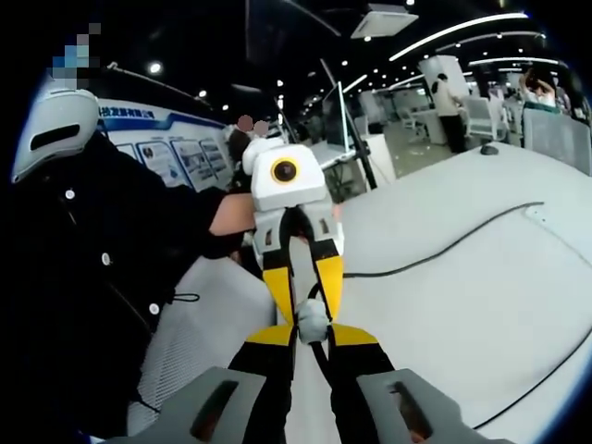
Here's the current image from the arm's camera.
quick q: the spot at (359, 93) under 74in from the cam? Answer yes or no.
No
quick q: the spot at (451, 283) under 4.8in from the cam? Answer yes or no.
No
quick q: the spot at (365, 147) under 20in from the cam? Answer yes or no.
No
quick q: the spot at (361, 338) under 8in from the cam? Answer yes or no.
Yes
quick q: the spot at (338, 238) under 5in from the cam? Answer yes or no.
No
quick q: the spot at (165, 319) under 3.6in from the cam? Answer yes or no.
No
